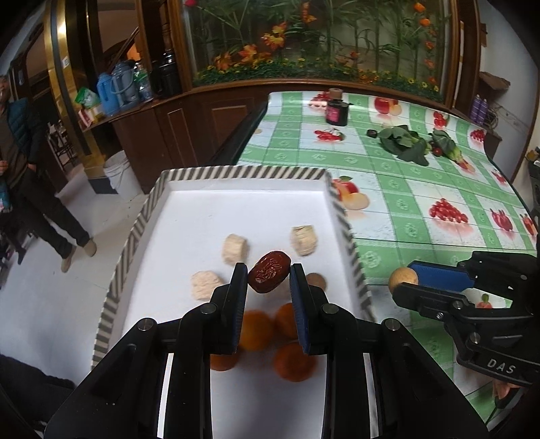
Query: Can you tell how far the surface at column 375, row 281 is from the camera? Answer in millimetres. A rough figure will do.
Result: 186 millimetres
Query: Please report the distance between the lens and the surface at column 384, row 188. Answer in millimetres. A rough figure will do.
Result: 284 millimetres
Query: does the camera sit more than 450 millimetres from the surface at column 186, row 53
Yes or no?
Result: yes
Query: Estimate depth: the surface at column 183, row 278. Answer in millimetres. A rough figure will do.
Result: 189 millimetres
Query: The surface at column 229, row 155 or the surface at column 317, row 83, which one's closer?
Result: the surface at column 229, row 155
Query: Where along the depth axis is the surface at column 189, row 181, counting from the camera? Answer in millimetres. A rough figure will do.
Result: 263 millimetres
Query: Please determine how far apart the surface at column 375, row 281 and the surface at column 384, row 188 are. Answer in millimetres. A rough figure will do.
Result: 166 millimetres
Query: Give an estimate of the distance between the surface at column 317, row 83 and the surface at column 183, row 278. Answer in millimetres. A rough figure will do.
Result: 1208 millimetres
